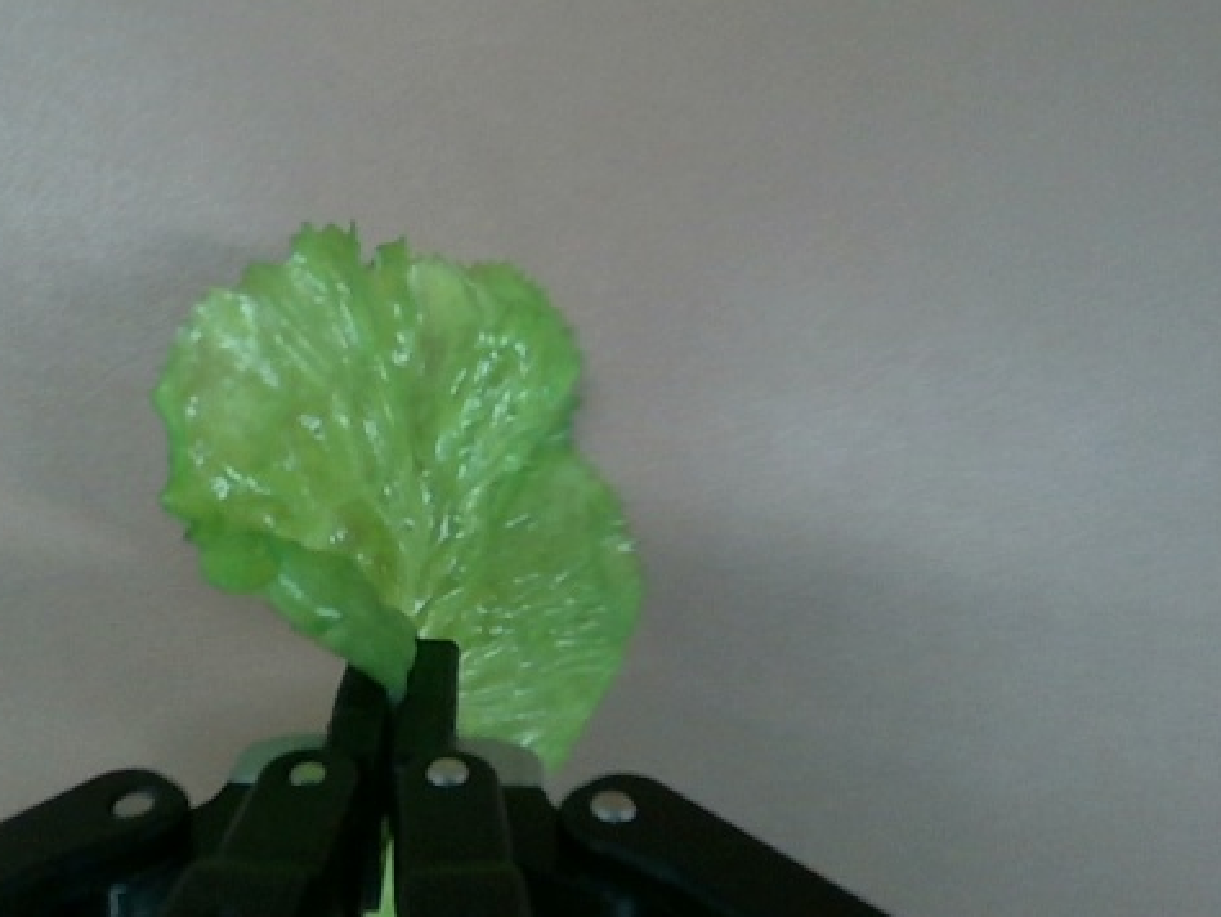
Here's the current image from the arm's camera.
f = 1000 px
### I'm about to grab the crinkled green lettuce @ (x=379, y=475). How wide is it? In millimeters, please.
66

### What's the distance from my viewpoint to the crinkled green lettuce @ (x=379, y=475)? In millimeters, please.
152

